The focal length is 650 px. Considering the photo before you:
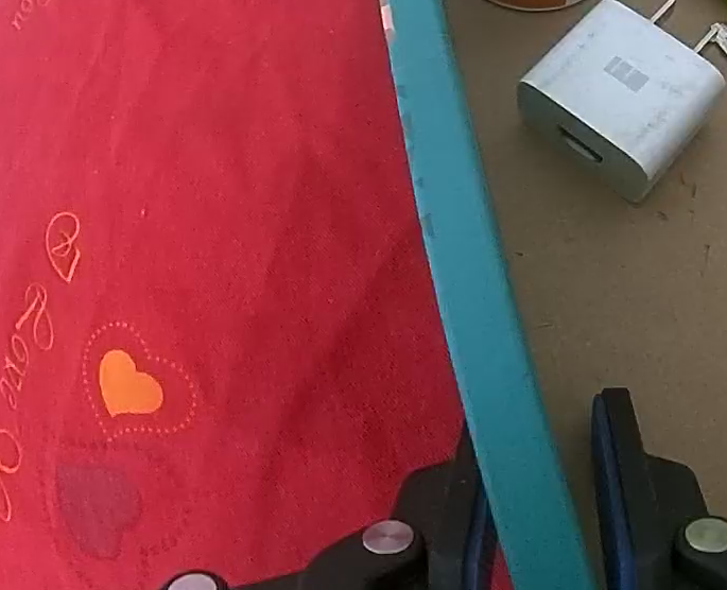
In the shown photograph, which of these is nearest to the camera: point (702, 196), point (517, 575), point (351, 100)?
point (517, 575)

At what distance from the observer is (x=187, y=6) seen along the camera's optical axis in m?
0.179

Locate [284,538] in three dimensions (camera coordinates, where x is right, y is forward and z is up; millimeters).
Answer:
(-20, 136, -53)

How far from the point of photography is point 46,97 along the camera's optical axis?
0.609 feet

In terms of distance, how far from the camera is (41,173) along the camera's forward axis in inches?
7.00

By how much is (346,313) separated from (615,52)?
80mm

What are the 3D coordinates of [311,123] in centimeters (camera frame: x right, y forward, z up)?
(-1.4, 15.7, 4.2)

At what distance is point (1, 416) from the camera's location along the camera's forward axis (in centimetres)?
16.3

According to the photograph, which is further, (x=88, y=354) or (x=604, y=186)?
(x=88, y=354)

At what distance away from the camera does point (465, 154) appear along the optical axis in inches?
3.46

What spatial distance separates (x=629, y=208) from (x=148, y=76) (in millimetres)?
138

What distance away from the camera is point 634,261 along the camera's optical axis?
12.8cm

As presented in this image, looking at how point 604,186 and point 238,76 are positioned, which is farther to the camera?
point 238,76

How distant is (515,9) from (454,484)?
118mm

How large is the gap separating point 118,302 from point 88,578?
0.071 m

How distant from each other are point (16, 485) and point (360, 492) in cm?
10.2

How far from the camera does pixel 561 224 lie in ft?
0.440

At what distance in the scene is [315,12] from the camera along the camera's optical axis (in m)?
0.165

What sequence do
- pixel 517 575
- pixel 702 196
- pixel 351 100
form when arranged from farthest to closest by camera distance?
pixel 351 100, pixel 702 196, pixel 517 575

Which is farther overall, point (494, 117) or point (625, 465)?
point (494, 117)

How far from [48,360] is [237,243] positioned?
65 millimetres

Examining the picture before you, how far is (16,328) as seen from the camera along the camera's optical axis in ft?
0.550

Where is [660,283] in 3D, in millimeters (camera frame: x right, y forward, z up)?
(62, 126, 2)
